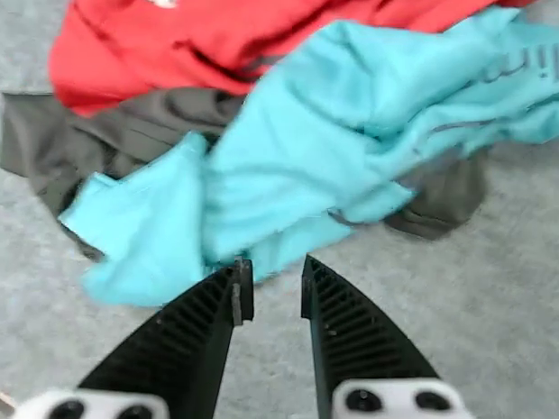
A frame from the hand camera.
Could you estimate how far point (536,42) is from the camera?
[A] 29.6cm
[B] 17.6cm
B
How far back from the lens is point (12,191)?
[A] 3.3cm
[B] 12.1cm
[C] 23.3cm
[D] 6.3cm
C
how far away is point (266,354) from the camera in this shot
[A] 26.4cm
[B] 48.3cm
A
Estimate depth: point (302,385).
[A] 109.3cm
[B] 220.2cm
[C] 54.3cm
[D] 26.9cm
D
